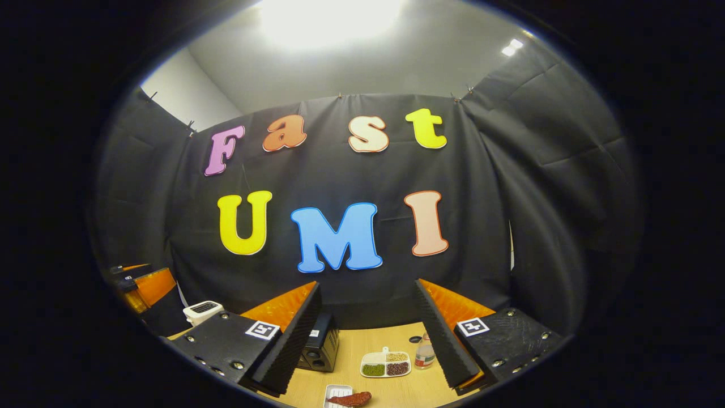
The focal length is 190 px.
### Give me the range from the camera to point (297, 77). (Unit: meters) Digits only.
1.445

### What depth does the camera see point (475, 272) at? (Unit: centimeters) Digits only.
66.3

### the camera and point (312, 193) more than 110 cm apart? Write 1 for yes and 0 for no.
0

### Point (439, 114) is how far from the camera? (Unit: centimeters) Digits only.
83.9

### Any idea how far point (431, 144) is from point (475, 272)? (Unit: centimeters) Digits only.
72.0

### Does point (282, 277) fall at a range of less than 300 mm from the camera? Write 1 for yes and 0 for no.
0

